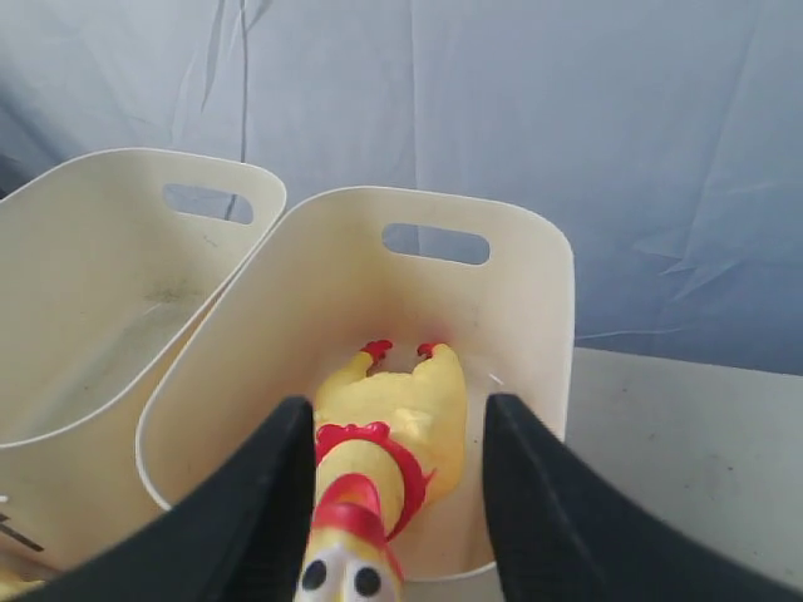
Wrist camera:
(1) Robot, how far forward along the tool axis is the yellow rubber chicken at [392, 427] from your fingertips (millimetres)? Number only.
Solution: 136
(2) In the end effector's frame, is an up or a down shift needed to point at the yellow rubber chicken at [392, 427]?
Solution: down
